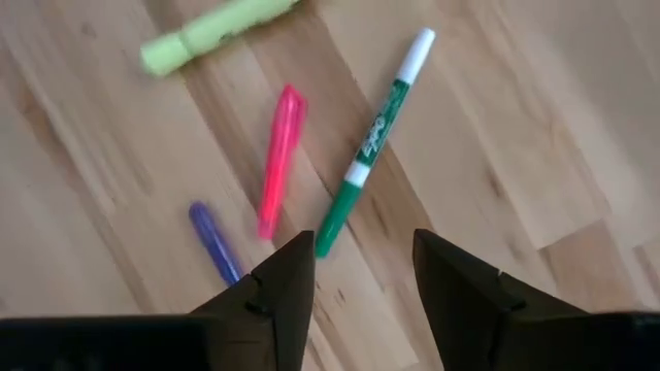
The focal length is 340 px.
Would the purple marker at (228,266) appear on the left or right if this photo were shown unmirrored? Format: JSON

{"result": "left"}

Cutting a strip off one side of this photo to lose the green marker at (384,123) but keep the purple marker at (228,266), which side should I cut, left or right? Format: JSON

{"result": "right"}

